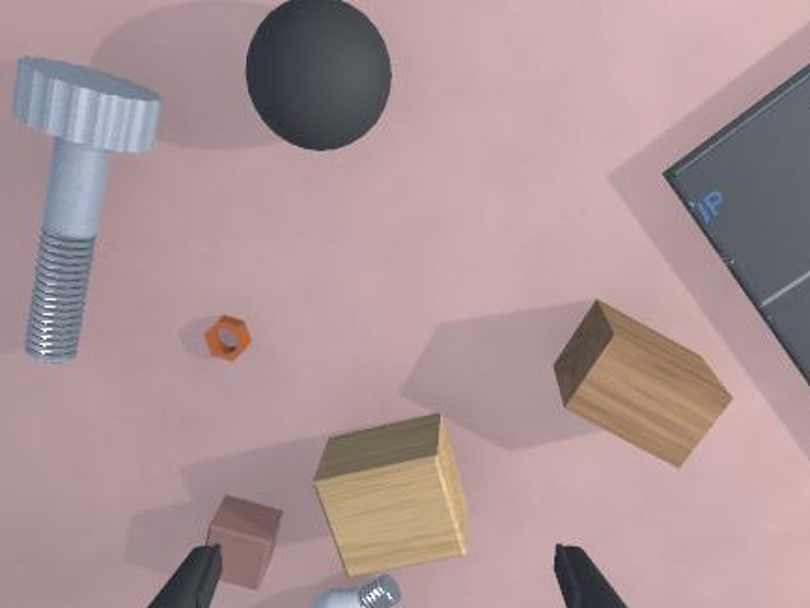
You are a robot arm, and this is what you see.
Please report the distance between the fingertips and the cube at (245,539).
a: 13.0 centimetres
b: 8.5 centimetres
=> a
quick one: wrist camera frame, up or down for the fingers to point at the ball at (318,73)
a: down
b: up
=> b
Please report the distance between the lens and the bolt at (75,183).
a: 23.1 centimetres
b: 44.4 centimetres
=> a
Gripper-frame vertical error to the bolt at (75,183)?
a: 6.2 centimetres down
b: 6.2 centimetres up
=> b
